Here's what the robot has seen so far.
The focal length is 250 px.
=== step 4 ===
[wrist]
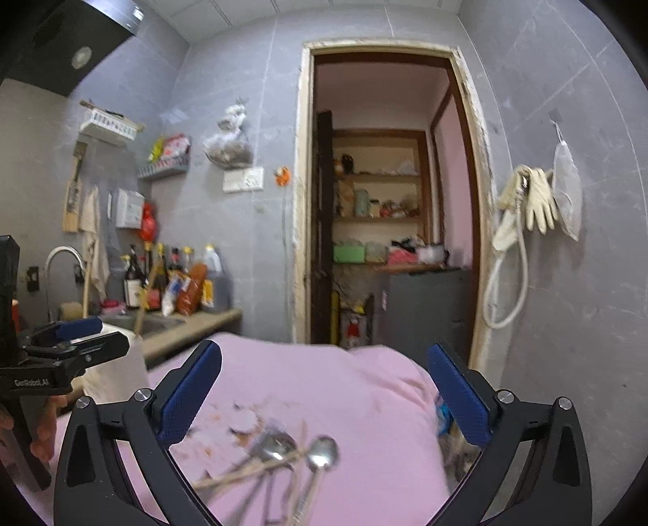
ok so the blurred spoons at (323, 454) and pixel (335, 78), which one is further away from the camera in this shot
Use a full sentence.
Checking the blurred spoons at (323, 454) against pixel (335, 78), the farther from the camera turns out to be pixel (335, 78).
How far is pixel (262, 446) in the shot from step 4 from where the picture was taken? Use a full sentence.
The camera depth at pixel (262, 446) in the shot from step 4 is 224 millimeters.
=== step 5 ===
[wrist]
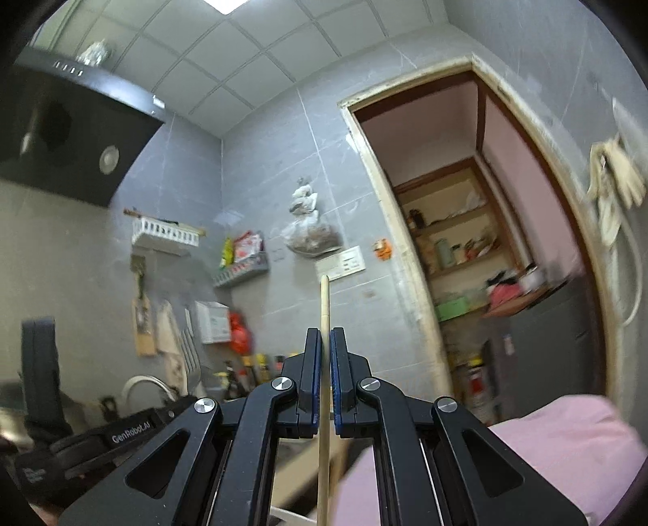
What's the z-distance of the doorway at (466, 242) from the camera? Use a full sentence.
The image puts the doorway at (466, 242) at a depth of 1848 millimeters.
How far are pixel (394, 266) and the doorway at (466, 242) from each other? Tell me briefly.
Straight-line distance, pixel (394, 266) to the doorway at (466, 242): 1472 millimeters.
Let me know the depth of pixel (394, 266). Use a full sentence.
The distance between the camera and pixel (394, 266) comes out to 782 millimeters.
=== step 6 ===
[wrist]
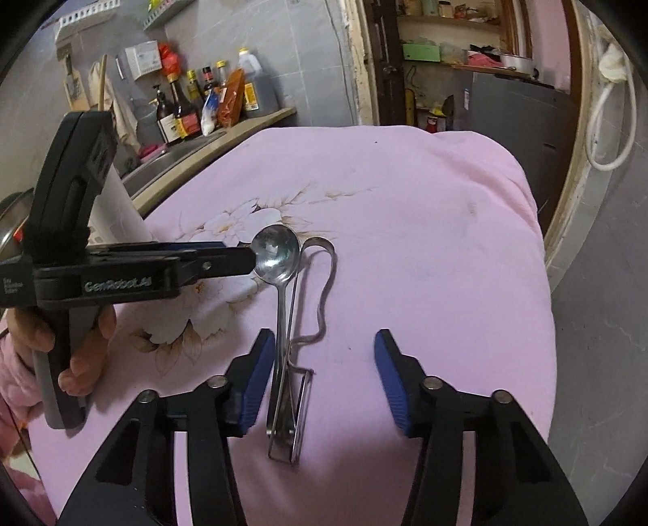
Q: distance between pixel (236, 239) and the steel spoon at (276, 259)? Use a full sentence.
The distance separating pixel (236, 239) and the steel spoon at (276, 259) is roughly 76 millimeters.
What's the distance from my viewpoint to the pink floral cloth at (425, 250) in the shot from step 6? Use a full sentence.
Looking through the camera, the pink floral cloth at (425, 250) in the shot from step 6 is about 169 millimeters away.
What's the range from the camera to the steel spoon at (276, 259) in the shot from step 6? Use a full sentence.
The steel spoon at (276, 259) in the shot from step 6 appears at a camera distance of 163 millimeters.
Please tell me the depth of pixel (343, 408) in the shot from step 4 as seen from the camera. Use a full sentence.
The distance between the camera and pixel (343, 408) in the shot from step 4 comes out to 324 millimeters.
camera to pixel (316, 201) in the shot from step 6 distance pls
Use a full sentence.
Pixel (316, 201) in the shot from step 6 appears at a camera distance of 240 millimeters.
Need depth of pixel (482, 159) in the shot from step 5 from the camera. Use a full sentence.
Measured from the camera, pixel (482, 159) in the shot from step 5 is 1620 millimeters away.
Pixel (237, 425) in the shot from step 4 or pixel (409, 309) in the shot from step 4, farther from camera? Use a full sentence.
Of pixel (237, 425) in the shot from step 4 and pixel (409, 309) in the shot from step 4, the one sitting further away is pixel (409, 309) in the shot from step 4.
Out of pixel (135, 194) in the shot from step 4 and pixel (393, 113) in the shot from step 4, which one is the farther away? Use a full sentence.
Given pixel (135, 194) in the shot from step 4 and pixel (393, 113) in the shot from step 4, the farther one from the lens is pixel (393, 113) in the shot from step 4.
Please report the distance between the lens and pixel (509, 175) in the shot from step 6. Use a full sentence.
The camera depth at pixel (509, 175) in the shot from step 6 is 207 millimeters.
